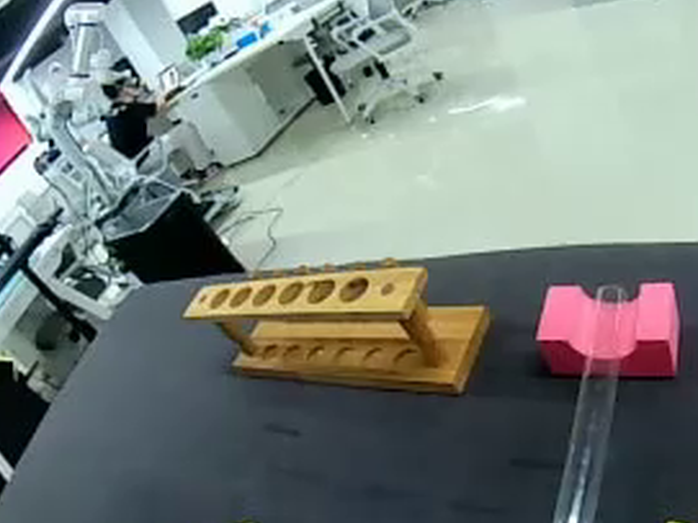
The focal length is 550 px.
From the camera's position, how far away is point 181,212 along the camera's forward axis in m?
2.19

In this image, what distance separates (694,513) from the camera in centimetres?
20.5

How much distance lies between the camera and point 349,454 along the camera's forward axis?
360 millimetres

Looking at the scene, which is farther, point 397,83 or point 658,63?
point 397,83

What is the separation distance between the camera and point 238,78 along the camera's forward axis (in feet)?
12.95

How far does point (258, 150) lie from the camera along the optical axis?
4130 mm

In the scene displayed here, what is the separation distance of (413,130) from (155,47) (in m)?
4.74

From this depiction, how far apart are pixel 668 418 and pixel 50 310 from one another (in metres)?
2.95

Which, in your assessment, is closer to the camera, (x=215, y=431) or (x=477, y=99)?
(x=215, y=431)

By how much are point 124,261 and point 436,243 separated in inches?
53.89

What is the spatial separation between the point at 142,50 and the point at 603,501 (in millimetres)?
7096

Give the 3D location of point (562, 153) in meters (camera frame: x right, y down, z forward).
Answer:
(0.834, -0.455, 2.044)

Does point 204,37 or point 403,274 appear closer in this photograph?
point 403,274

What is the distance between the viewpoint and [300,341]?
0.47m

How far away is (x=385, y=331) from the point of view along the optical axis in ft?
1.36

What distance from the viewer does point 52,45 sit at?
5318 mm

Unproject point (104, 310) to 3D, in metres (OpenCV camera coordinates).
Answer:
(-1.064, 0.170, 2.177)

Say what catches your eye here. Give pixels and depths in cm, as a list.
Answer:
- test tube [578, 485]: 25.4 cm
- pink block [655, 333]: 25.5 cm
